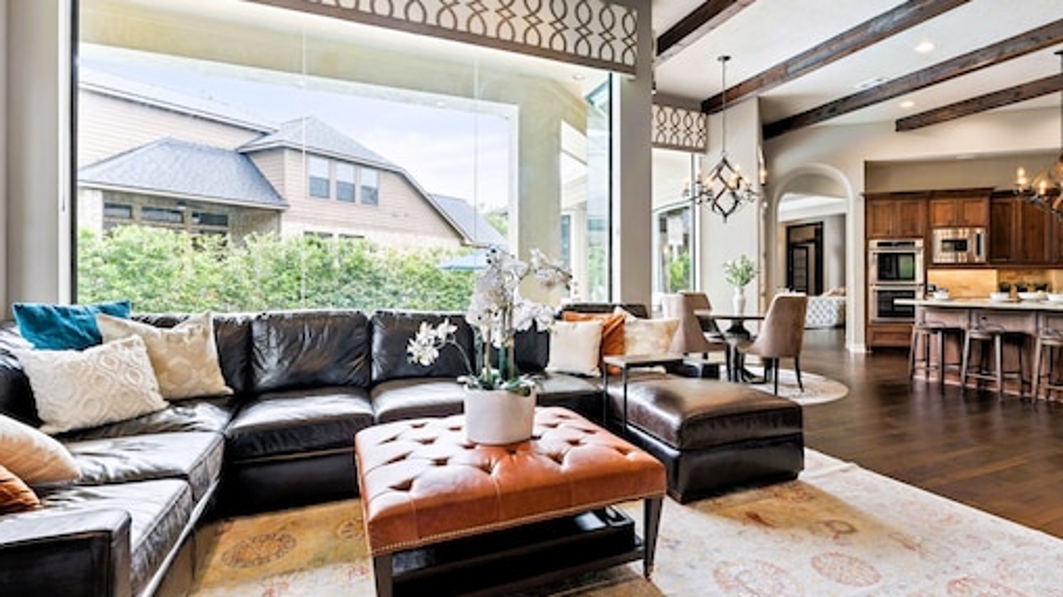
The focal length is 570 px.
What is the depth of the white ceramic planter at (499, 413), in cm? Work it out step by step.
Endpoints: (464, 417), (535, 417)
Physical size ≈ 26.4 cm
Size in the image = 535 − 464 = 71 px
Distance from the camera = focal length × physical size / size in the image = 570 × 26.4 / 71 = 211.9 cm
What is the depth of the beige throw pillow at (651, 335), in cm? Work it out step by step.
Endpoints: (623, 328), (679, 328)
Physical size ≈ 37.9 cm
Size in the image = 679 − 623 = 56 px
Distance from the camera = focal length × physical size / size in the image = 570 × 37.9 / 56 = 385.8 cm
